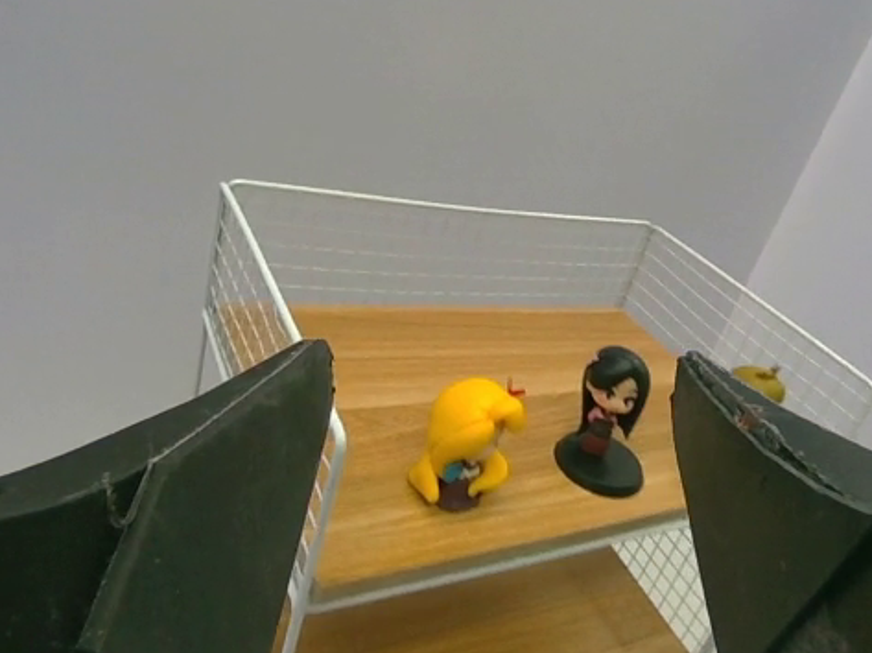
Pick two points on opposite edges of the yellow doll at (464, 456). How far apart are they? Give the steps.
Real size ≈ 5.8 cm
Endpoints: (446, 509), (491, 380)
Size in the image = √((491 − 446)² + (509 − 380)²) = 137 px
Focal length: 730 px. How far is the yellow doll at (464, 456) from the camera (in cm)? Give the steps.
Distance = focal length × real size / size in the image = 730 × 5.8 / 137 = 30.9 cm
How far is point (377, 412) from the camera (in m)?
0.350
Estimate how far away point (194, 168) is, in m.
0.552
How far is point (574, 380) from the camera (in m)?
0.435
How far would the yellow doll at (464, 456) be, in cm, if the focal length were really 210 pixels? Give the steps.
Distance = focal length × real size / size in the image = 210 × 5.8 / 137 = 8.9 cm
